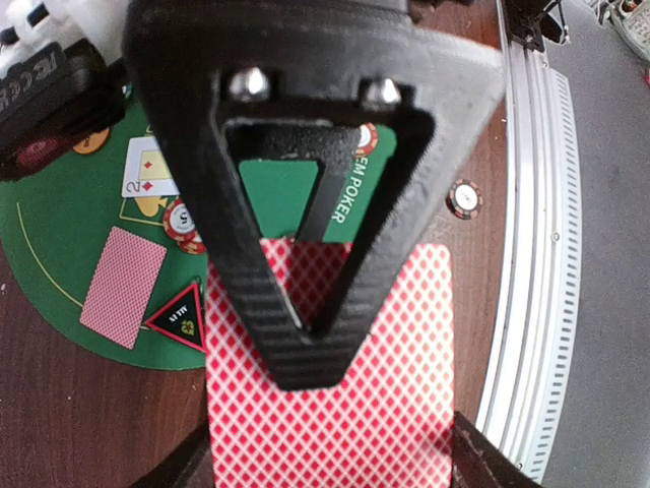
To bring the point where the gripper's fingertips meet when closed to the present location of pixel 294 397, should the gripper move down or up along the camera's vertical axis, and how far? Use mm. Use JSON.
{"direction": "up", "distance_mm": 20}

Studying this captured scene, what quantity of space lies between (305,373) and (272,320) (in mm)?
16

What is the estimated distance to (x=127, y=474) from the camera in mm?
245

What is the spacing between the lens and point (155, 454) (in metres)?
0.255

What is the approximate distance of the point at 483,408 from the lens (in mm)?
311

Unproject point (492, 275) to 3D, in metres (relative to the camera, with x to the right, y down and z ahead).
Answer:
(0.166, 0.022, 0.332)

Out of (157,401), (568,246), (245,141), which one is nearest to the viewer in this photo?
(245,141)

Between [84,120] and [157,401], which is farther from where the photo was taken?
[157,401]

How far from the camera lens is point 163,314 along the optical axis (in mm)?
265

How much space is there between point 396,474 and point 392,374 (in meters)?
0.028

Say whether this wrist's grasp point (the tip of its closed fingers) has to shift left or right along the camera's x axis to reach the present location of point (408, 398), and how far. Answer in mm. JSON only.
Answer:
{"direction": "right", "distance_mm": 18}

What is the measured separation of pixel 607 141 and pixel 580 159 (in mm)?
100

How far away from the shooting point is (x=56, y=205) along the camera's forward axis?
0.879 feet

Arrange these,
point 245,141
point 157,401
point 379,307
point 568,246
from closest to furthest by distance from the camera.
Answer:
1. point 379,307
2. point 245,141
3. point 157,401
4. point 568,246

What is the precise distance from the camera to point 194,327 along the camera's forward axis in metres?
0.268

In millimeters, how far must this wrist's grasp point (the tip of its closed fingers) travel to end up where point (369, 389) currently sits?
26

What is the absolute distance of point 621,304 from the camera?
1.173 ft

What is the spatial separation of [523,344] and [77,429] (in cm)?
47.6

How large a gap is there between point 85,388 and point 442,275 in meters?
0.338

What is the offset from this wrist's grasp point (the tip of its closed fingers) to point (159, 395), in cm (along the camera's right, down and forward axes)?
(-15.9, 7.6, 17.2)

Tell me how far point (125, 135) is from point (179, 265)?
0.494 feet

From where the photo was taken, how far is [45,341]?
0.250 metres

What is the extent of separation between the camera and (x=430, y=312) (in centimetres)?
8.4

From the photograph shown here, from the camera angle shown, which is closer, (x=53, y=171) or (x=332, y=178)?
(x=332, y=178)

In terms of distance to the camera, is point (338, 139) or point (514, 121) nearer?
point (338, 139)

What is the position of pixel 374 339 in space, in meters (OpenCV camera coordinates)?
(0.010, 0.020, 0.080)

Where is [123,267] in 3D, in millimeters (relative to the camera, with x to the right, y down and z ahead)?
(-193, 13, 273)
